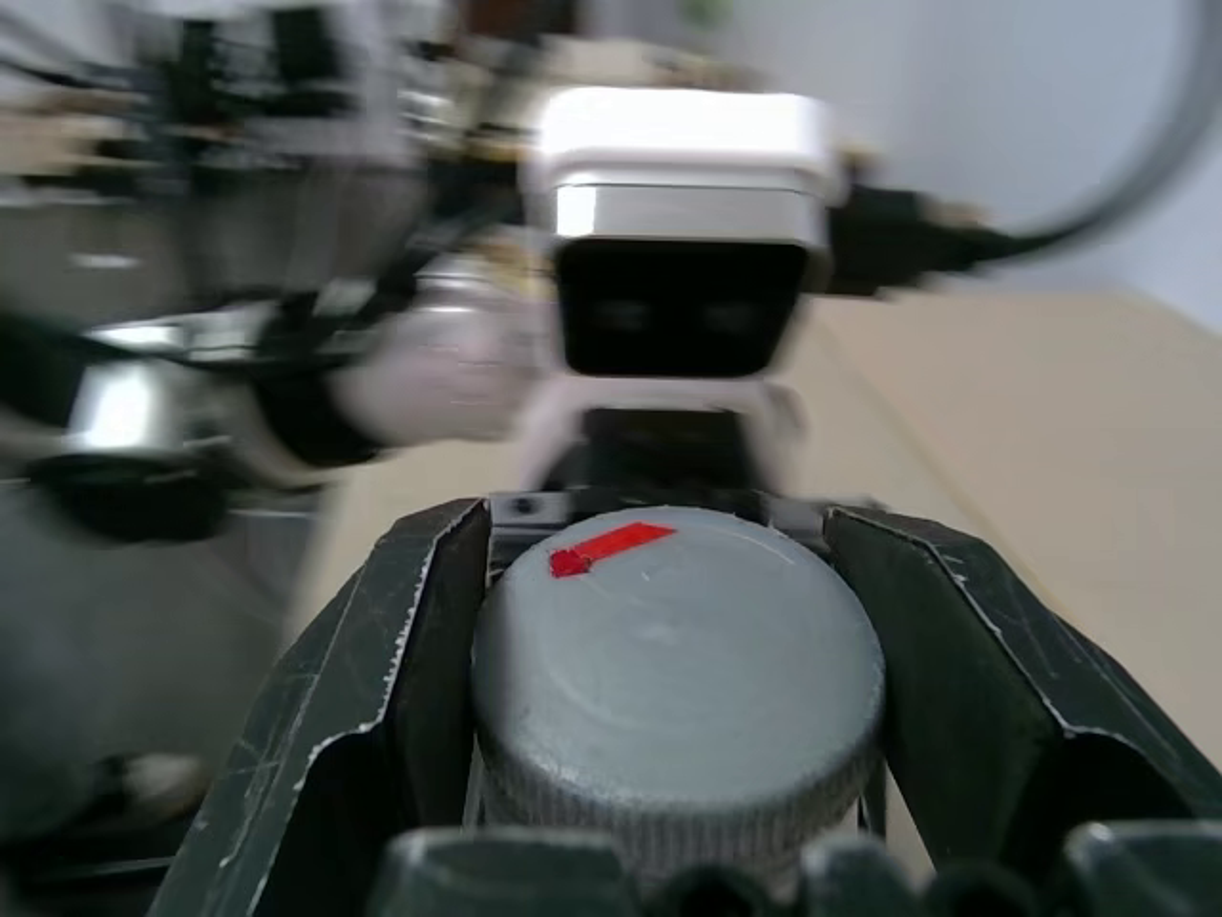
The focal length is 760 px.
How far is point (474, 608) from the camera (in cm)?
9.0
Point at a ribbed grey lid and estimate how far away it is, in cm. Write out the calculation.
Location: (680, 696)
Edge pixels: (474, 692), (883, 692)
Size in the image = 883 - 474 = 409 px
True size ≈ 4.3 cm
Depth = focal length * true size / size in the image = 760 * 4.3 / 409 = 8.0 cm
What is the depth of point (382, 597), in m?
0.069
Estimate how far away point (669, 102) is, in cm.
11.4
